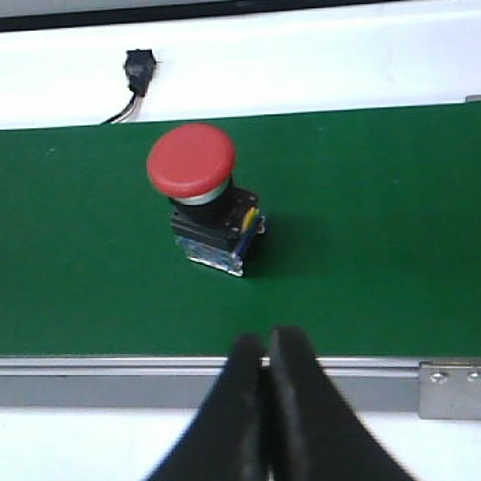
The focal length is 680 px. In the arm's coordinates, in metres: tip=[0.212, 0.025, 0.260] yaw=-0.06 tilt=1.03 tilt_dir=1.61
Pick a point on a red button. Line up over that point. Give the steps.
Red button: pixel (194, 163)
Where the gripper would land: below the image
Error right in the image ≈ -0.049 m
Error up in the image ≈ 0.140 m
Image right, in the arm's axes = (cos(yaw), sin(yaw)) = (cos(-0.06), sin(-0.06)) = (0.998, -0.060)
Image up, in the arm's axes = (-sin(yaw), cos(yaw)) = (0.060, 0.998)
Move = error right × image right + error up × image up = -0.049 × (0.998, -0.060) + 0.140 × (0.060, 0.998) = (-0.041, 0.143) m
New position = tip + move = (0.212, 0.025) + (-0.041, 0.143) = (0.171, 0.168) m
Length of the move = √((-0.041)² + 0.143²) = 0.149 m
Lined up before the move (within 0.02 m)? 0.149 ≥ 0.02, so no
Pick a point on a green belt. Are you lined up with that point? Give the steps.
Green belt: pixel (448, 243)
Where the gripper would land: below the image
Error right in the image ≈ 0.056 m
Error up in the image ≈ 0.139 m
Image right, in the arm's axes = (cos(yaw), sin(yaw)) = (cos(-0.06), sin(-0.06)) = (0.998, -0.060)
Image up, in the arm's axes = (-sin(yaw), cos(yaw)) = (0.060, 0.998)
Move = error right × image right + error up × image up = 0.056 × (0.998, -0.060) + 0.139 × (0.060, 0.998) = (0.064, 0.135) m
New position = tip + move = (0.212, 0.025) + (0.064, 0.135) = (0.276, 0.160) m
Length of the move = √(0.064² + 0.135²) = 0.149 m
Lined up (within 0.02 m)? 0.149 ≥ 0.02, so no
